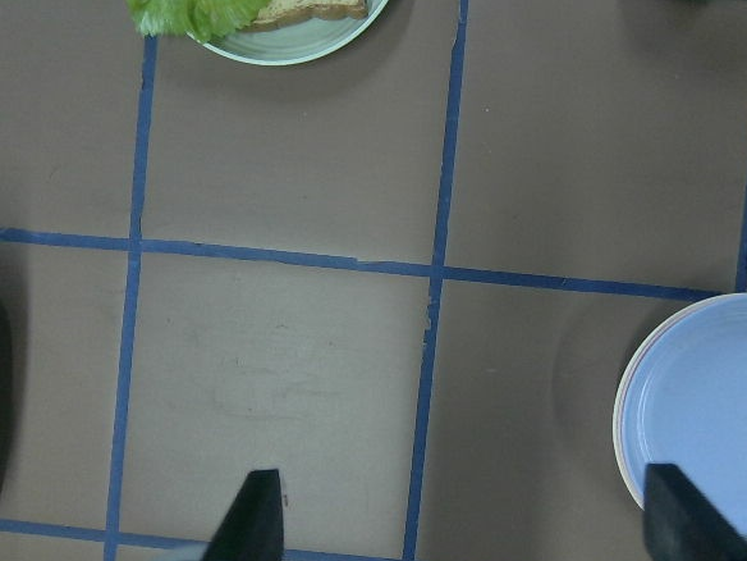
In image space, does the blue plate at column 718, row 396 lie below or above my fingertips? Above.
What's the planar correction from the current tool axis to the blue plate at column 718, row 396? 22.8 centimeters right and 8.0 centimeters down.
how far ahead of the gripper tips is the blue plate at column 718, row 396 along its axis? 30.5 centimeters.
